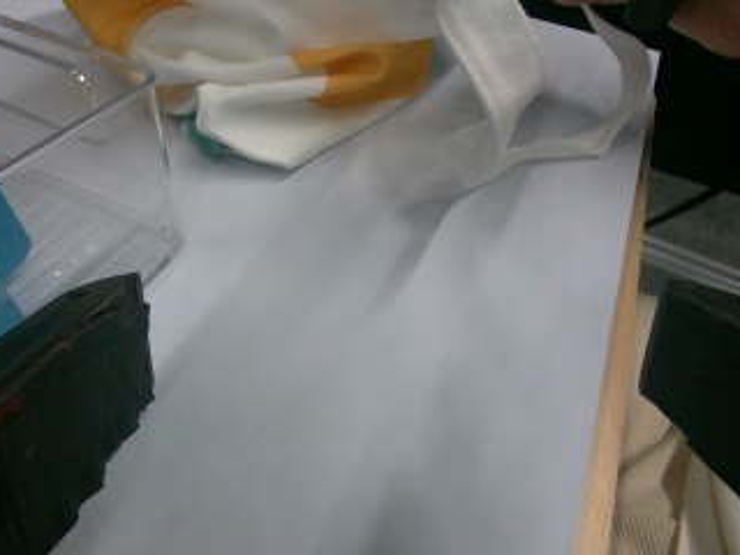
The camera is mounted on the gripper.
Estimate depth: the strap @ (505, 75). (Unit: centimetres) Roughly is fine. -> 16 centimetres.
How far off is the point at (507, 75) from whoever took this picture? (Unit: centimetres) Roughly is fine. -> Maybe 16 centimetres.
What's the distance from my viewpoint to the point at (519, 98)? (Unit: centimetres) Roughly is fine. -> Estimated at 16 centimetres.
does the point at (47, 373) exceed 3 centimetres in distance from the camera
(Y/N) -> Y
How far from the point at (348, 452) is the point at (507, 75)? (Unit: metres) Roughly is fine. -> I get 0.13 metres.
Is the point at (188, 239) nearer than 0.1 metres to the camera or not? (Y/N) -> N
